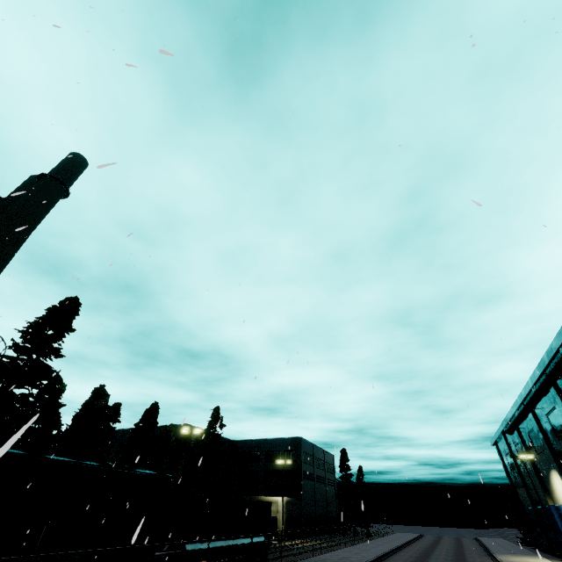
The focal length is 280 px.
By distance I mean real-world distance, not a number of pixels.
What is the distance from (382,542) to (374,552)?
1714cm

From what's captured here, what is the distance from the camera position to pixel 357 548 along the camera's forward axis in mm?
36125

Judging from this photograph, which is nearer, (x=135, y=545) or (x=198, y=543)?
(x=135, y=545)

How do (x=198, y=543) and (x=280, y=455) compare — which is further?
(x=280, y=455)

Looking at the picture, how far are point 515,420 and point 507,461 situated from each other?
80.2 feet

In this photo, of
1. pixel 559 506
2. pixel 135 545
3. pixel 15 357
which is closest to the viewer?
pixel 135 545

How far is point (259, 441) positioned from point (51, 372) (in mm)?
47791

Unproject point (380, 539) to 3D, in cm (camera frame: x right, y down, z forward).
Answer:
(1760, 4567, 4962)

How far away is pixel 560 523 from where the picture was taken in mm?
35062

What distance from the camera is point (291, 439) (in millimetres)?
57500

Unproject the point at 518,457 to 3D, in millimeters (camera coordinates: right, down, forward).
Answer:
(30669, 22846, 36281)

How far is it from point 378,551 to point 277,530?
14.3 m

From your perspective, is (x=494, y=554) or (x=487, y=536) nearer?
(x=494, y=554)

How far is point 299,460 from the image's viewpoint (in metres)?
54.5

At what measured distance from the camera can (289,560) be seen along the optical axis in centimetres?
2562

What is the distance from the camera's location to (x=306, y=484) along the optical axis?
178 feet

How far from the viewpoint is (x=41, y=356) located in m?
21.5

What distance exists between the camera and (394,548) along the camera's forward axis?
37.4m

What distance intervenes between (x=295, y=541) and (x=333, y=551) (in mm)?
10221

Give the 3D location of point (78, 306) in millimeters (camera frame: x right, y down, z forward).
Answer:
(-17918, 2215, 24875)

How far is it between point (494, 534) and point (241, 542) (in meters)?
87.5

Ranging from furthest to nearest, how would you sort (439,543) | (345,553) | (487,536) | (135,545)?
(487,536) > (439,543) > (345,553) > (135,545)

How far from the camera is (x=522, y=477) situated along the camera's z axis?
45.6 meters
